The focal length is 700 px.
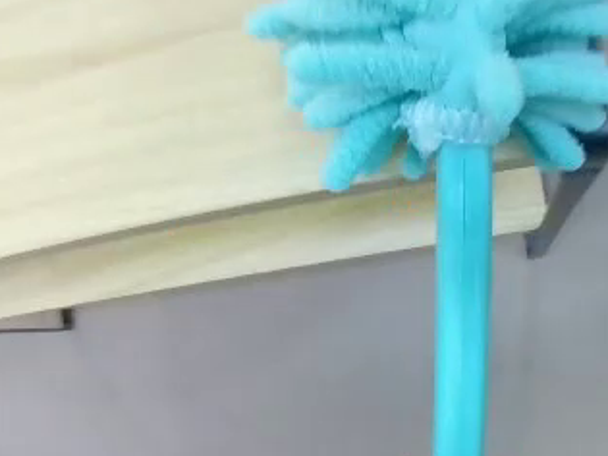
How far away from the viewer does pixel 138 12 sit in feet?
0.630

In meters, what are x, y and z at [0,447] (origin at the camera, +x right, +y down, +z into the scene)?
(-0.320, 0.216, 0.664)

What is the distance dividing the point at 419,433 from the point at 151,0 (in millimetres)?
402

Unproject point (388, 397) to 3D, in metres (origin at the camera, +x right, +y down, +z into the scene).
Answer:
(0.063, 0.127, 0.517)

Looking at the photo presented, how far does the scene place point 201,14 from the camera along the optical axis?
185mm

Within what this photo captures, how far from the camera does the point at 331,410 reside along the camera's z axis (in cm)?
53.4

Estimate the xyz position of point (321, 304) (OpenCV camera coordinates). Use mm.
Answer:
(13, 59, 544)

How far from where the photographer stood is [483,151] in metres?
0.137

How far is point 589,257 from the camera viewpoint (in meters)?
0.470

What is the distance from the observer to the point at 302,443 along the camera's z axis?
1.772 ft

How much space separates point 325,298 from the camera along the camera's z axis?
0.544m

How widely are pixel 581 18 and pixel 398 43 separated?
0.129 feet

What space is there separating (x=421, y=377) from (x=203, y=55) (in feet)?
1.238

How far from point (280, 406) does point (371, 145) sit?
43.2 cm

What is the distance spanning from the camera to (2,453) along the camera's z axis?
66.2cm

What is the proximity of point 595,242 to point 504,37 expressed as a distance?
0.376 m

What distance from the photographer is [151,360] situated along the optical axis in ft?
1.968
